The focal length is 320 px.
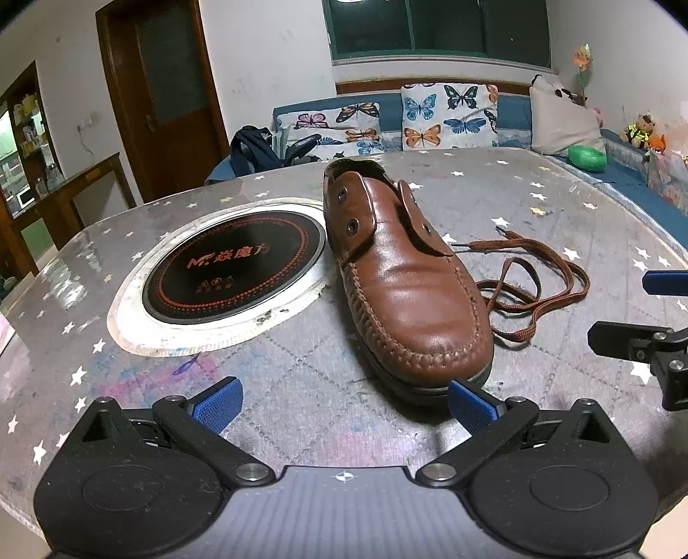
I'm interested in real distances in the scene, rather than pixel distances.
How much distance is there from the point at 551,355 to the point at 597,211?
32.3cm

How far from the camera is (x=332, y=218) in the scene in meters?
0.230

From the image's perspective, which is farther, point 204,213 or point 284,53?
point 284,53

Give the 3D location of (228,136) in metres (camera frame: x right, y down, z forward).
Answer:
(-0.800, -1.132, 1.859)

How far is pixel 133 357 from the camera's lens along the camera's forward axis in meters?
0.245

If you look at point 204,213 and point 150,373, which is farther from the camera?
point 204,213

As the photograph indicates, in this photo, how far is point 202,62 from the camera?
4.881ft

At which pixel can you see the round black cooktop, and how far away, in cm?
[234, 268], 34.2 cm

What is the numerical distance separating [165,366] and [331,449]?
15.9cm

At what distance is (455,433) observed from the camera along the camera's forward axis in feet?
0.541

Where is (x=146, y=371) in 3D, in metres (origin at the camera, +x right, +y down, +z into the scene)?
(-0.170, 0.059, 0.230)

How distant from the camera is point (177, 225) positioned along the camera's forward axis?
0.477 meters

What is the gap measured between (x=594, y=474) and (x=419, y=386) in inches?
4.66

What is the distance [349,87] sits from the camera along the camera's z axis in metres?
1.830

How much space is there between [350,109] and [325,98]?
0.950 ft

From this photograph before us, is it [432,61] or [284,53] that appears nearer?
[284,53]

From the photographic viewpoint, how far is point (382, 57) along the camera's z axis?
1962mm

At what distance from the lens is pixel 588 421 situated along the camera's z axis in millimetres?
73
